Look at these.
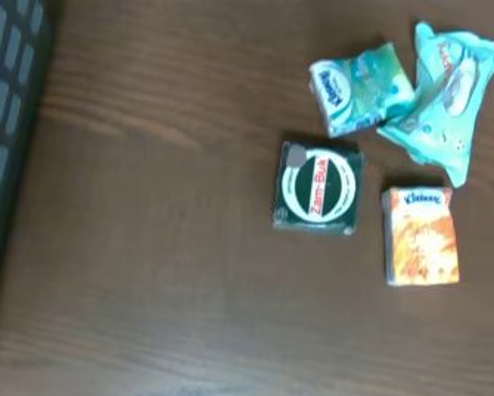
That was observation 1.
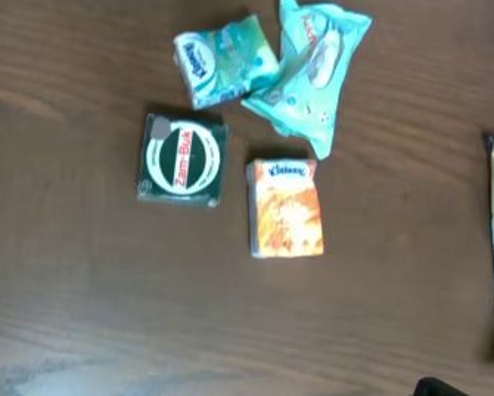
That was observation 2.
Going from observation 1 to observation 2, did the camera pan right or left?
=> right
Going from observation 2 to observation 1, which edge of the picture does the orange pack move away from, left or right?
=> left
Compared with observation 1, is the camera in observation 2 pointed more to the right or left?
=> right
